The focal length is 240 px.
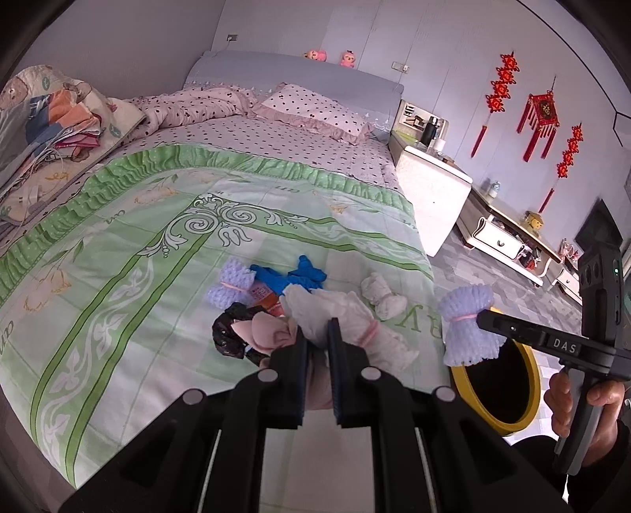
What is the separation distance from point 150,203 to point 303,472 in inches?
22.76

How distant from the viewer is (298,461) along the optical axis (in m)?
0.189

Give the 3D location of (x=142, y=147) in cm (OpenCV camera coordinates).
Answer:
(-67.0, -47.2, 67.3)

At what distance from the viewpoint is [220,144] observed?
839mm

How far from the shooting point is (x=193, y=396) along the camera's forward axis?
0.062 m

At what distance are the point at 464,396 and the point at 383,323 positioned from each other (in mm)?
174

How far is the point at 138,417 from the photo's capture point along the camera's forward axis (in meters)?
0.168

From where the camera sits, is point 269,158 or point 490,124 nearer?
point 269,158

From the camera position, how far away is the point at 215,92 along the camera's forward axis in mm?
1241

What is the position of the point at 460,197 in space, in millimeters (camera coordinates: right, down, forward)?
(824, -407, 1158)

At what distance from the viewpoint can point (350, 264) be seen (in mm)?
445

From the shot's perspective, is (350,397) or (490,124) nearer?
(350,397)

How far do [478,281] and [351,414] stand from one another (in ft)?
6.110

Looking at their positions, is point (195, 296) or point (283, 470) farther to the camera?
point (195, 296)

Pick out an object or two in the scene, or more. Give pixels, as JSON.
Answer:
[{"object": "pink band", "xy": [369, 333]}]

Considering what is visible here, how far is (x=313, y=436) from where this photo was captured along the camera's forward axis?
0.214m

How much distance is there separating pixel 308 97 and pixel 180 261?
1.670 m

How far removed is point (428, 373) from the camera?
0.302 metres
